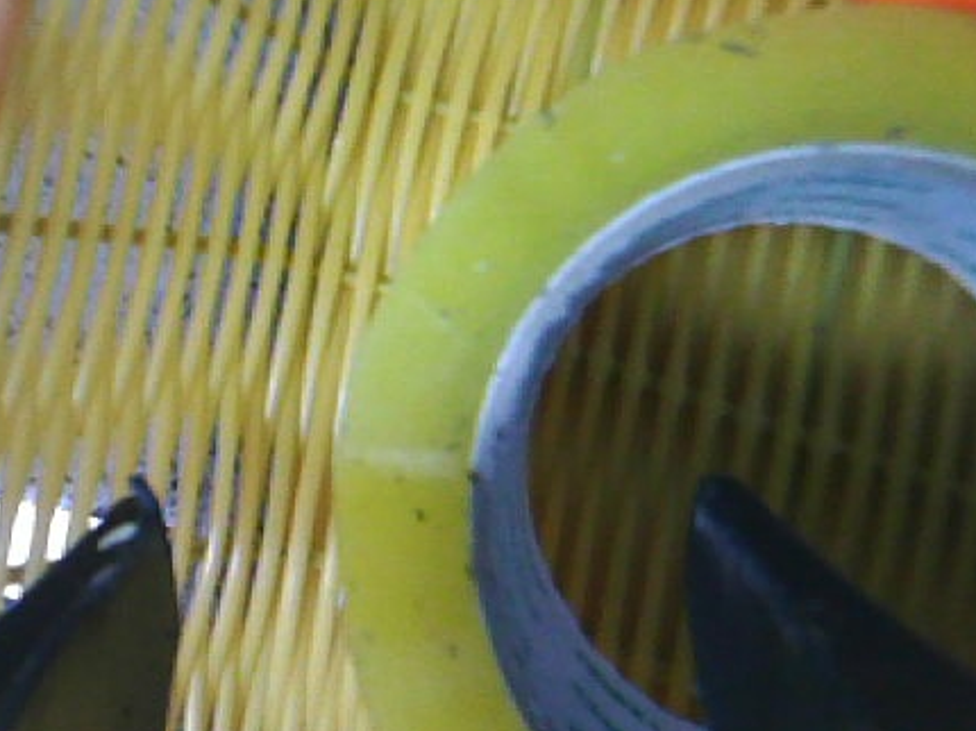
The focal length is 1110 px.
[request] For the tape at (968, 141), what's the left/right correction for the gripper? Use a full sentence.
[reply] The sideways correction needed to align the end effector with the tape at (968, 141) is 6.2 centimeters right.
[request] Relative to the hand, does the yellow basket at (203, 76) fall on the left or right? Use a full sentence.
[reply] Relative to the end effector, the yellow basket at (203, 76) falls on the left.
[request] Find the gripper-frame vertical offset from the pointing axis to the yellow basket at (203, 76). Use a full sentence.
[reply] The gripper's vertical error to the yellow basket at (203, 76), expressed in its own frame, is 4.0 centimeters up.
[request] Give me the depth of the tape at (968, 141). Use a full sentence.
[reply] The range from the camera to the tape at (968, 141) is 12.6 centimeters.
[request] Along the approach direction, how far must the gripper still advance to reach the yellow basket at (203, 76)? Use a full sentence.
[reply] The along-axis distance from the fingertips to the yellow basket at (203, 76) works out to 6.6 centimeters.
